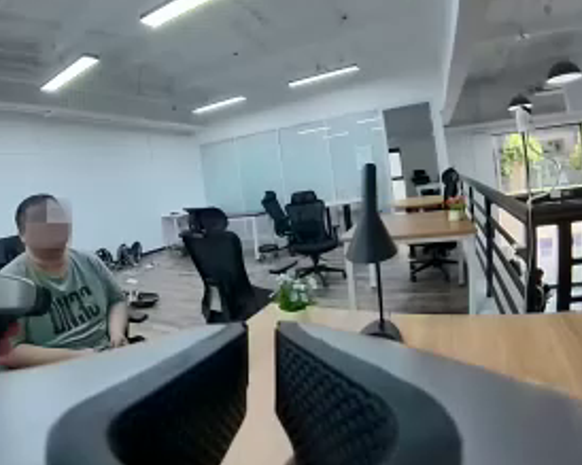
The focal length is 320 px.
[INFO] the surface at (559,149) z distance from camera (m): 5.0
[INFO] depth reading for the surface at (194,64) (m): 5.2
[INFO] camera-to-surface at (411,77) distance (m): 5.1
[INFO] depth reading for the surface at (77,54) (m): 3.8
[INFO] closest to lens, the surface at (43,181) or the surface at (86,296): surface at (86,296)
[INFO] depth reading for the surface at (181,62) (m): 5.0
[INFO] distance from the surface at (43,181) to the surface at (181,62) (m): 3.1
